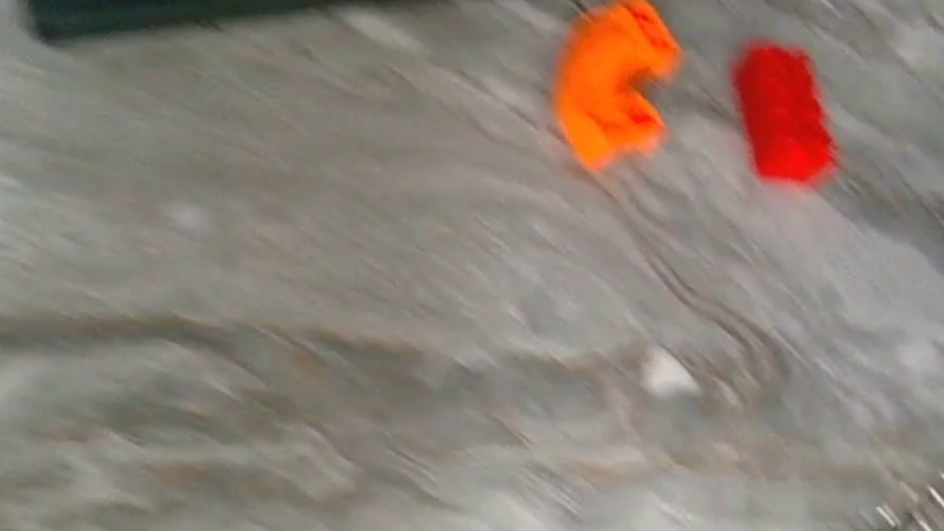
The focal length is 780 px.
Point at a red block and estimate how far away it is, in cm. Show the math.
Location: (789, 140)
Edge pixels: (766, 45), (800, 182)
Size in the image = √((800 − 766)² + (182 − 45)²) = 141 px
Physical size ≈ 6.6 cm
Distance = focal length × physical size / size in the image = 780 × 6.6 / 141 = 36.5 cm
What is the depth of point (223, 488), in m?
0.23
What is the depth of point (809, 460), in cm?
30.7
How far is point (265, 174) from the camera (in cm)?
27.2
